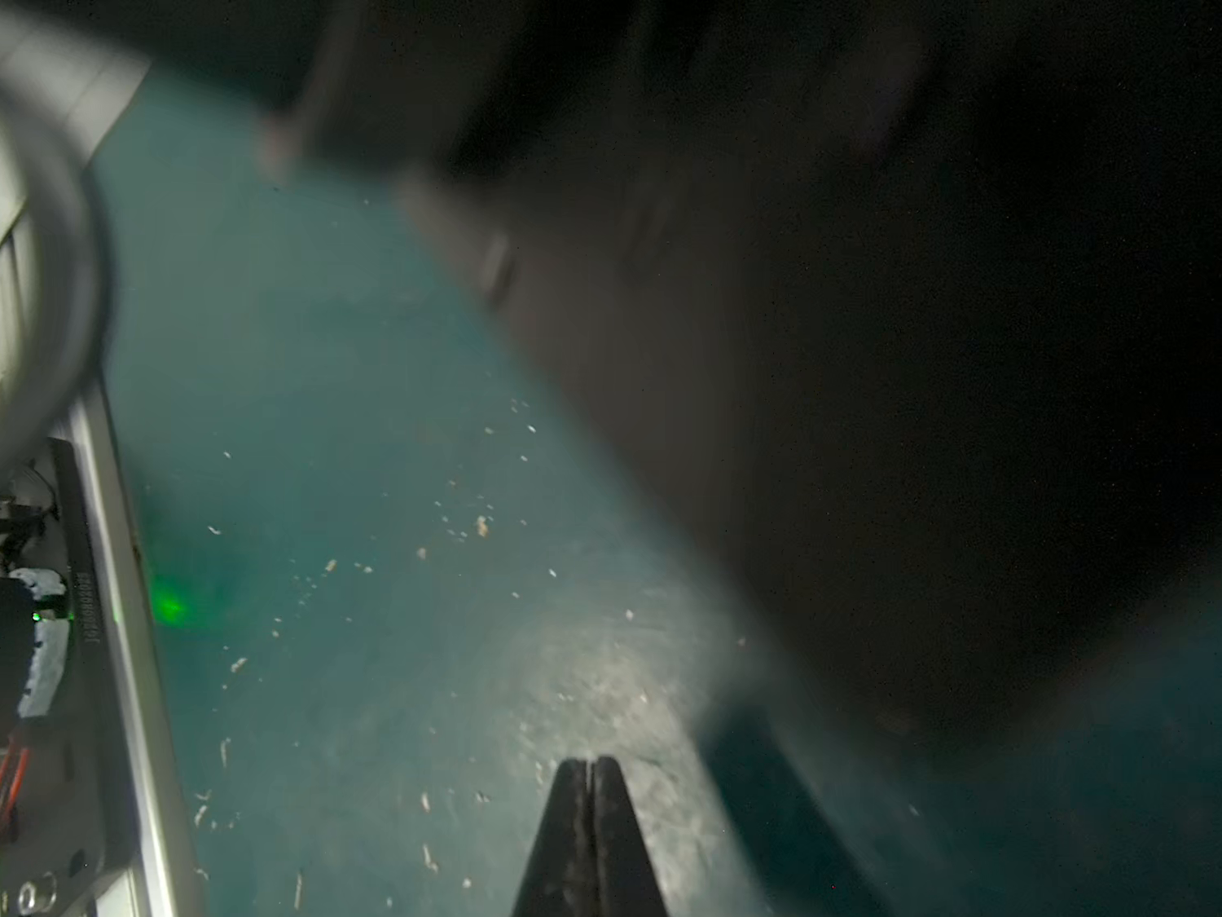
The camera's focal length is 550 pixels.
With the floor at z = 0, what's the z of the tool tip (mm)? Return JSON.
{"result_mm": 35}
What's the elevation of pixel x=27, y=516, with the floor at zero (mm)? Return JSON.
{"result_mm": 18}
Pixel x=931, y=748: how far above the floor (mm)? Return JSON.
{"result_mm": 0}
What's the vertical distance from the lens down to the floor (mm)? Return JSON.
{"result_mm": 129}
